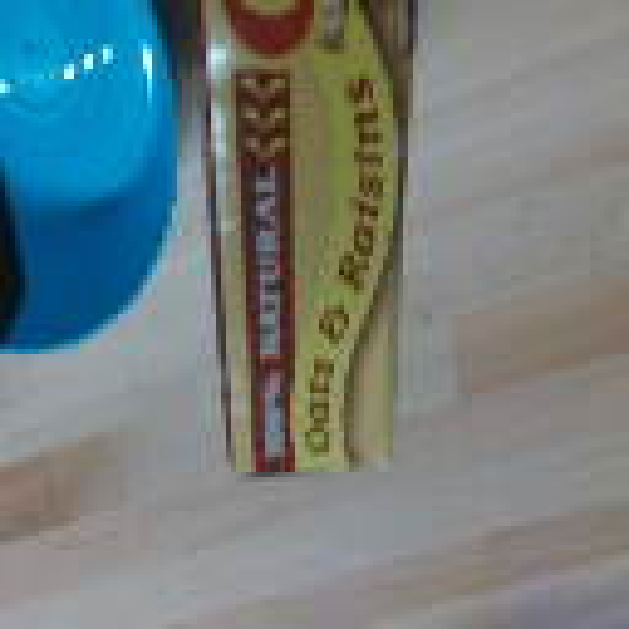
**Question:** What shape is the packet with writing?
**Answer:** Long and rectangular

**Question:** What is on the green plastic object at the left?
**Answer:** It's blue, not green; shiny highlights.

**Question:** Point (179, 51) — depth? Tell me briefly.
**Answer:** Looks like 21.8 centimetres.

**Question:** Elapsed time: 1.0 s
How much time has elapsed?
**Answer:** 1.0 s

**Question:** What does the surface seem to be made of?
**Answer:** Wood

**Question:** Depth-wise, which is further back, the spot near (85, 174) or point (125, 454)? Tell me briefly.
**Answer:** Point (125, 454) lies farther out.

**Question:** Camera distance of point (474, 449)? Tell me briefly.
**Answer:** 30.3 centimetres from the camera.

